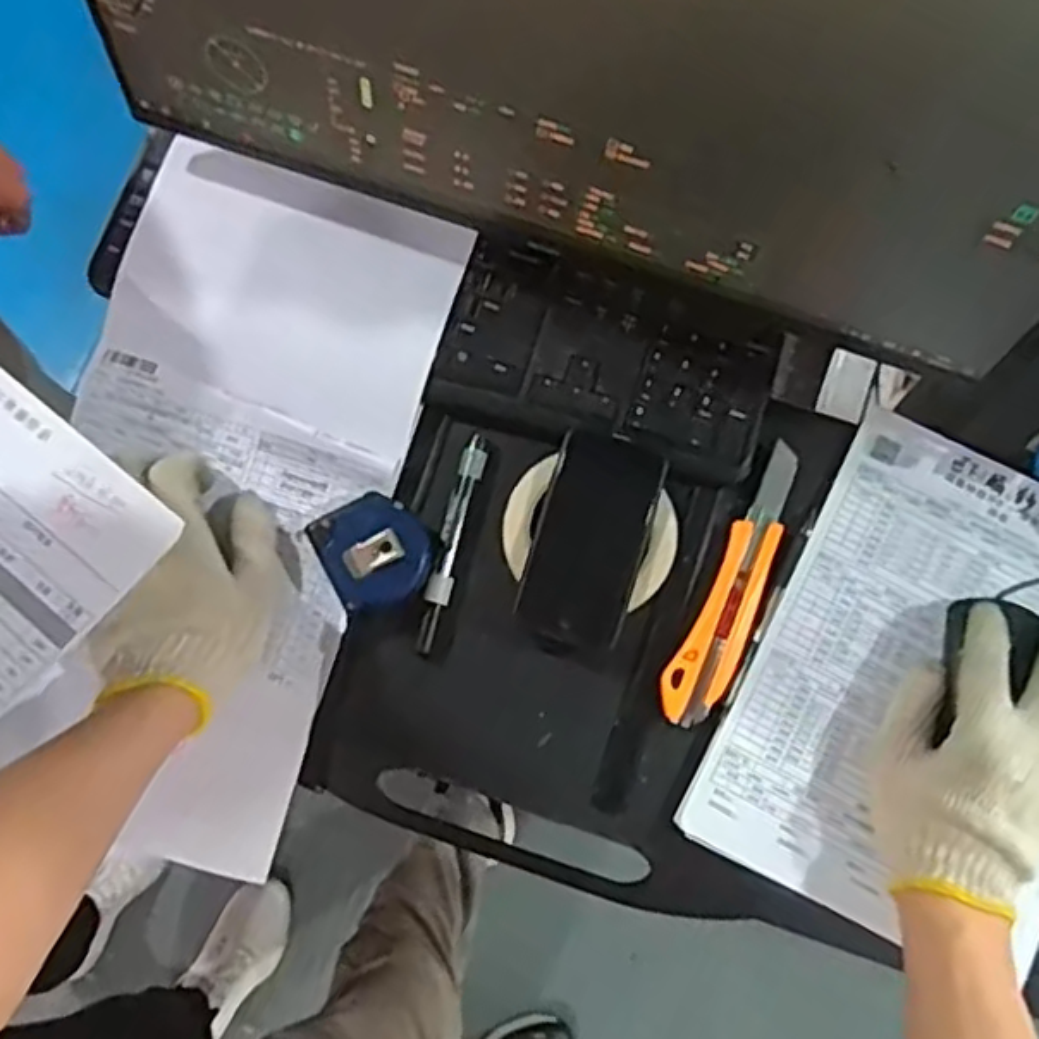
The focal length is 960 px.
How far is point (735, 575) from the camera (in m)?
0.599
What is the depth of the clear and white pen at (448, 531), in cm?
60.9
